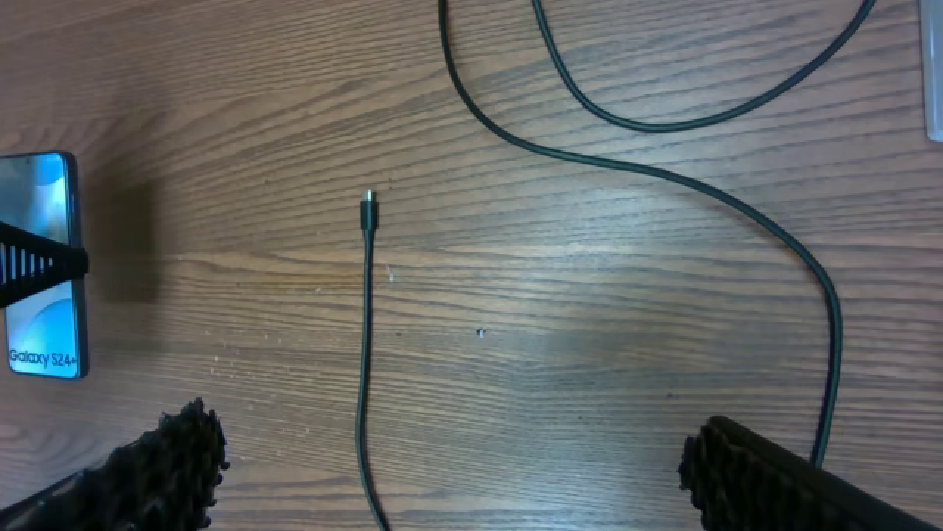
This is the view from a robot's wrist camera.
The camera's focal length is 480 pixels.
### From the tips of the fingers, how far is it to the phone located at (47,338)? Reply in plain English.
The phone located at (47,338) is located 14.9 inches from the end effector's fingertips.

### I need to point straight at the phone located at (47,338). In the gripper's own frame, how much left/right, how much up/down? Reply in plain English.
To line the gripper up with the phone located at (47,338) in its own frame, it should move 11.6 inches to the left and 4.5 inches down.

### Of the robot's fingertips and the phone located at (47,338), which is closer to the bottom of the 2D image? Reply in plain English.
The robot's fingertips are closer to the bottom edge than the phone located at (47,338).

